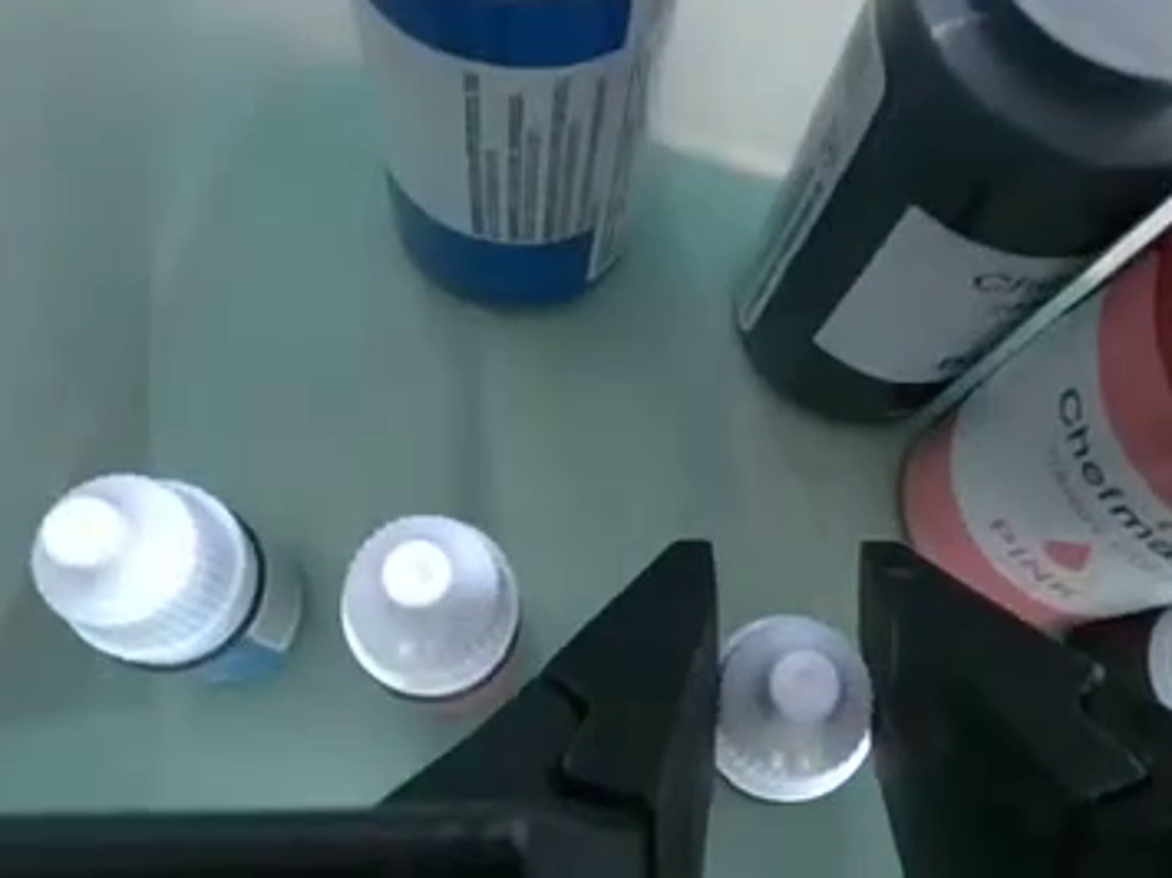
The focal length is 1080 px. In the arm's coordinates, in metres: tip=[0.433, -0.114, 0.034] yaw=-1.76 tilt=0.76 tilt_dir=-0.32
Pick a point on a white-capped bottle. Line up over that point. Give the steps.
White-capped bottle: pixel (784, 711)
Where the gripper would land: (730, 651)
Offset right in the image ≈ -0.003 m
Offset up in the image ≈ -0.013 m
Image right, in the arm's axes = (cos(yaw), sin(yaw)) = (cos(-1.76), sin(-1.76)) = (-0.188, -0.982)
Image up, in the arm's axes = (-sin(yaw), cos(yaw)) = (0.982, -0.188)
Move = offset right × image right + offset up × image up = -0.003 × (-0.188, -0.982) + (-0.013) × (0.982, -0.188) = (-0.012, 0.005) m
New position = tip + move = (0.433, -0.114) + (-0.012, 0.005) = (0.421, -0.109) m
Length of the move = √((-0.012)² + 0.005²) = 0.013 m
Lined up before the move (within 0.02 m)? 0.013 < 0.02, so yes
